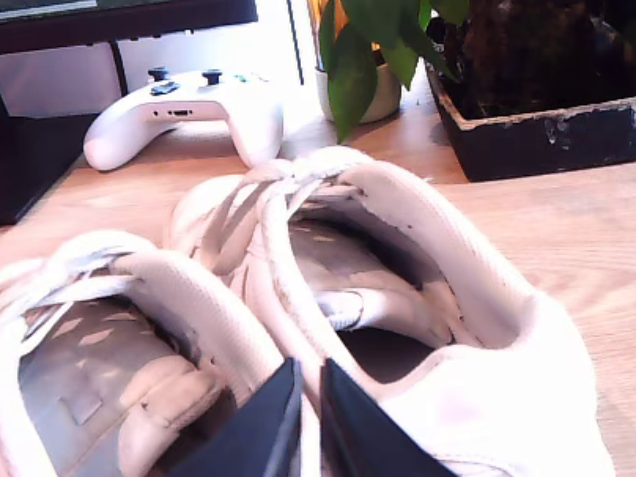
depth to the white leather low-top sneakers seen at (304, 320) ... 20.9 centimetres
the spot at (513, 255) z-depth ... 37.6 centimetres
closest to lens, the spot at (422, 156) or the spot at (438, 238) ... The spot at (438, 238)
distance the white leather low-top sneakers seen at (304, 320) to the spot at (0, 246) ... 33.4 centimetres
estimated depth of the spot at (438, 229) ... 25.5 centimetres
